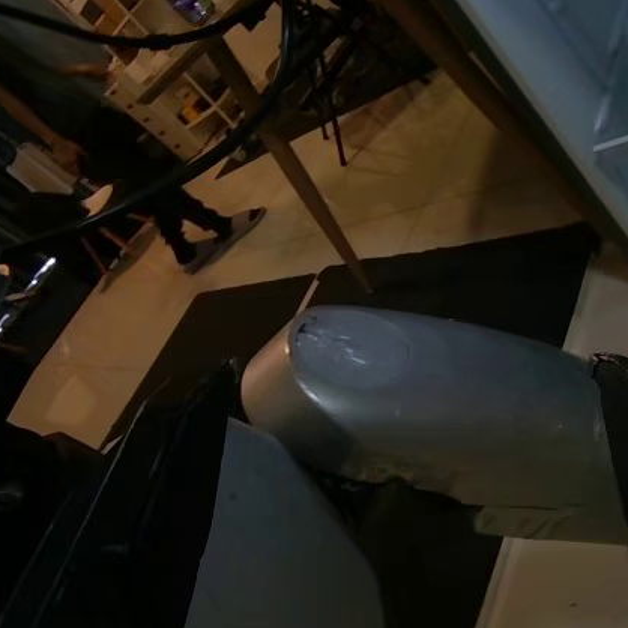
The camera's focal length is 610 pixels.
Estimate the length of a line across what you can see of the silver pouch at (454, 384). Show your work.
Physical span ~ 8.4 cm
Opposite edges: (427, 490), (471, 324)
Span in the image = sqrt((471 - 427)**2 + (490 - 324)**2) = 172 px
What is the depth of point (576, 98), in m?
0.806
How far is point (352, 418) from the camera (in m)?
0.253
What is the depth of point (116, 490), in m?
0.073
